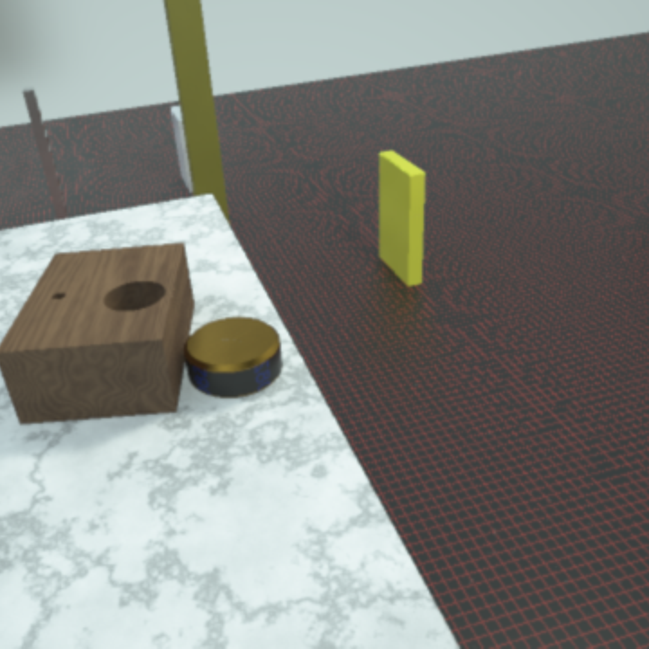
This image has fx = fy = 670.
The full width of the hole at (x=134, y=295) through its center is 5.4 centimeters.
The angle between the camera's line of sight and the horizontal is 32°.
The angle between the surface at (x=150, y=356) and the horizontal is 90°.
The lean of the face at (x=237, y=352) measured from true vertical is 90°.
